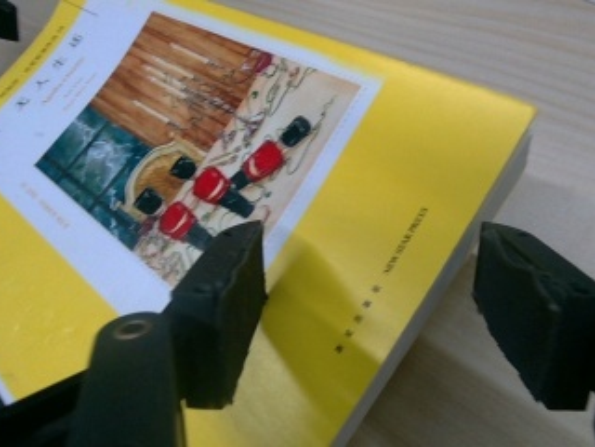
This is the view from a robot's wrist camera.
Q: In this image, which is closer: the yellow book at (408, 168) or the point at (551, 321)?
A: point at (551, 321)
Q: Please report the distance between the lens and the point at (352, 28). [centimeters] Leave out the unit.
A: 20.8
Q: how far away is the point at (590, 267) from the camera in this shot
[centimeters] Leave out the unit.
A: 12.8
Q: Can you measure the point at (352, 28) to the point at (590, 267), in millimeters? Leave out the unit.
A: 158
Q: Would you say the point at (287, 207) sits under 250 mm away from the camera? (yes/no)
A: yes
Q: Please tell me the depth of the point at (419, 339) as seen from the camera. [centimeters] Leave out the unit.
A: 13.9
